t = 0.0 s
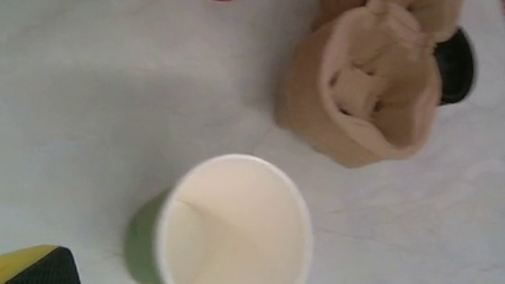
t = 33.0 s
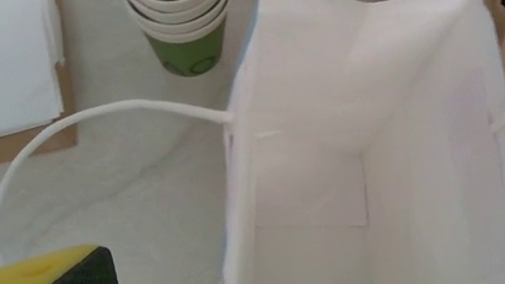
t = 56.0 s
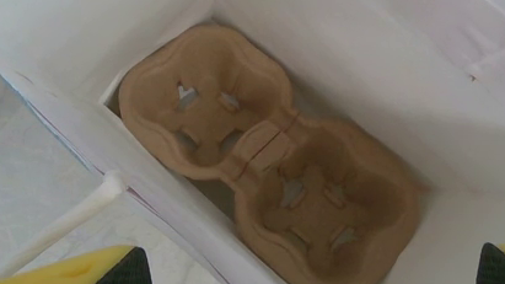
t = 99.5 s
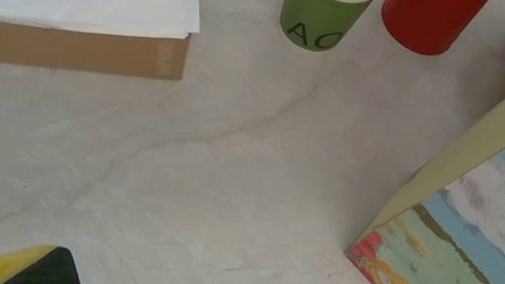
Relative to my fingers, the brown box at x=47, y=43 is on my left.
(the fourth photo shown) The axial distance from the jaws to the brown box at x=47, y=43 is 27 centimetres.
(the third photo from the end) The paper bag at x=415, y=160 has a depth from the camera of 32 centimetres.
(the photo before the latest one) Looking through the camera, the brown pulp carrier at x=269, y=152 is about 32 centimetres away.
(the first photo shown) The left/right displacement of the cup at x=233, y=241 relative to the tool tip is 5 centimetres left.
